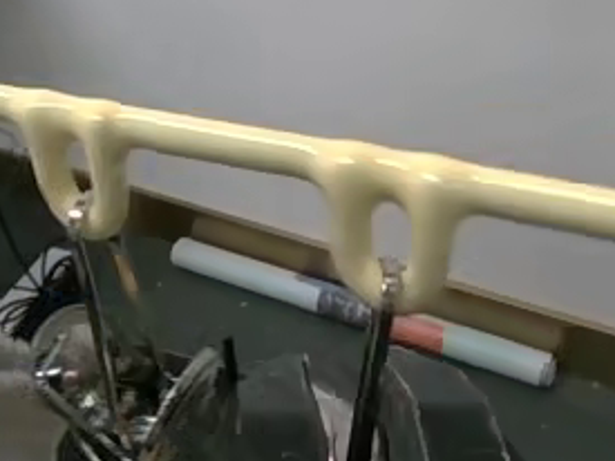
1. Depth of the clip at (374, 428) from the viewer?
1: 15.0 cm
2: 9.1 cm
2
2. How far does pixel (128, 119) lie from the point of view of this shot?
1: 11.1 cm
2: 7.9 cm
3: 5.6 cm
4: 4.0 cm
1
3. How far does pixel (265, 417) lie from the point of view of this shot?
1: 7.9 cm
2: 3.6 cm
1
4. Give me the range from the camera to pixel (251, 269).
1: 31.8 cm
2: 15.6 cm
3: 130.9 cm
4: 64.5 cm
3
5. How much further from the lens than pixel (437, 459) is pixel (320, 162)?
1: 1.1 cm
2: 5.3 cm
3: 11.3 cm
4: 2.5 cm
4
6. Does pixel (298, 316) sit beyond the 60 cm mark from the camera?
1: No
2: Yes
2
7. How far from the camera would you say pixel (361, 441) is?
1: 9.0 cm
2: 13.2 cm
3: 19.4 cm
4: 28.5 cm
1
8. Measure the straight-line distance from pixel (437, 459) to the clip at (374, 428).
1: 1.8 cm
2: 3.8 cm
1
